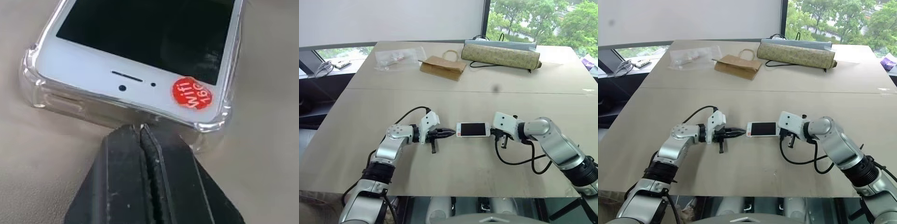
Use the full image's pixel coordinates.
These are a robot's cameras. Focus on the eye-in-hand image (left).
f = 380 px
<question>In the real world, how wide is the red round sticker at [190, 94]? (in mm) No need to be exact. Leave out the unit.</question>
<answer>12</answer>
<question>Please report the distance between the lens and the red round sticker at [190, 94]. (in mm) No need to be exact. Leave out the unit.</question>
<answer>106</answer>
